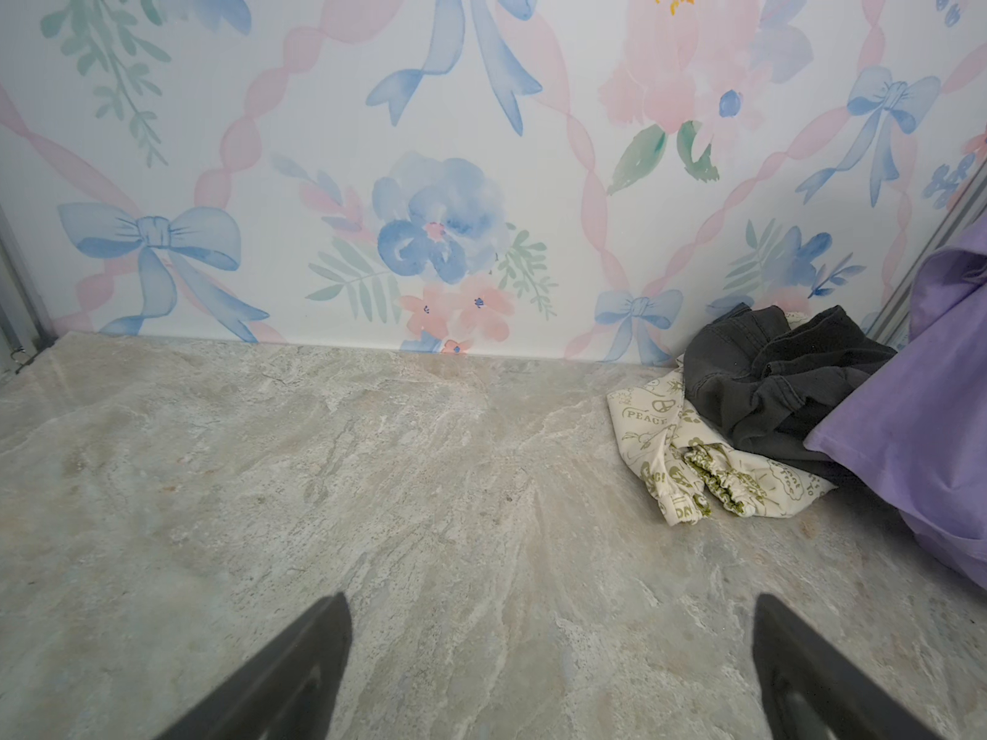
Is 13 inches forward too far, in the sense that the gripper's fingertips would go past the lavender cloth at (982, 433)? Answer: yes
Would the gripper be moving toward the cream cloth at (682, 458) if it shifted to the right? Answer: yes
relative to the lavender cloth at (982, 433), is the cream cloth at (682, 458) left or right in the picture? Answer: left
